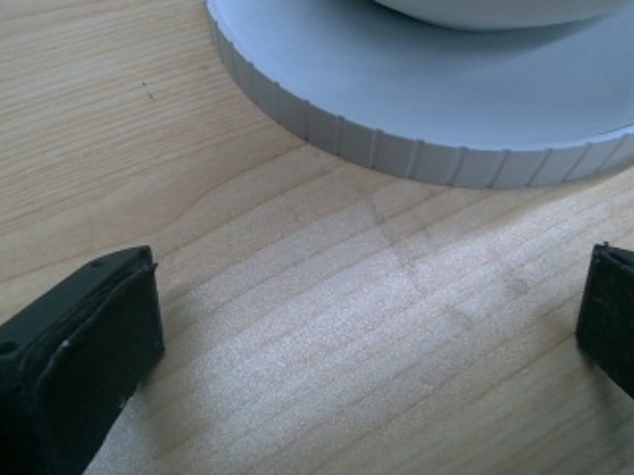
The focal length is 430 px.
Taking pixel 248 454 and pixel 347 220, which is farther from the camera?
pixel 347 220

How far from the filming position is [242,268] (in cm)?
10.2

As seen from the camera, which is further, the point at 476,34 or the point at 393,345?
the point at 476,34

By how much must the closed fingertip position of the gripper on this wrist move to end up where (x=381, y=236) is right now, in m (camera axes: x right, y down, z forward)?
(0.004, -0.007, -0.007)

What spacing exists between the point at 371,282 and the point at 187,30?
106 millimetres

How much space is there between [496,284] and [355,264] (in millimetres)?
33

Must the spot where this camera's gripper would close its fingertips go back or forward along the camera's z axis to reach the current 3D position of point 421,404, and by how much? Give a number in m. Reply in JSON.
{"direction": "back", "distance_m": 0.025}

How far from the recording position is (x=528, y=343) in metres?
0.093

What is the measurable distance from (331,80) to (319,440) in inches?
3.48

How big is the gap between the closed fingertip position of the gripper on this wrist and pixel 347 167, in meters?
0.026

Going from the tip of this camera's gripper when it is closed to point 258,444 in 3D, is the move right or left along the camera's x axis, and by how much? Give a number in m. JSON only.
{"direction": "left", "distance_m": 0.023}

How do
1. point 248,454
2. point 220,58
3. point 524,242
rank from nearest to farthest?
point 248,454 < point 524,242 < point 220,58

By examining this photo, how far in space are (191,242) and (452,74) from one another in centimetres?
8.2

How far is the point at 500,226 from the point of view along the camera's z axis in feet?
0.349

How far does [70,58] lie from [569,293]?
0.160m

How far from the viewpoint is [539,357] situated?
92 millimetres

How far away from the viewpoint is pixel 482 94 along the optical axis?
0.370ft

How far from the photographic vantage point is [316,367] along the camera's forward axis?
0.090 meters

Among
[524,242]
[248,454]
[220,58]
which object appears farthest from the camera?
[220,58]

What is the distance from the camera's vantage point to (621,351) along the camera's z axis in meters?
0.070

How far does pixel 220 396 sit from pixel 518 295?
0.229 feet

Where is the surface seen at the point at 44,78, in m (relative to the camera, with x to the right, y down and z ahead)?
(-0.085, -0.050, 0.133)

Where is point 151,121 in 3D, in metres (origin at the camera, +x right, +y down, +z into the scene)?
(-0.048, -0.034, 0.124)

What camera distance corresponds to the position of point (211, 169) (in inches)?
4.56

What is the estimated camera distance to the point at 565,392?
0.089 m

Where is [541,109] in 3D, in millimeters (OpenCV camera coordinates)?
(58, -33, 110)

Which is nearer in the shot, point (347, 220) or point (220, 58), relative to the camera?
point (347, 220)
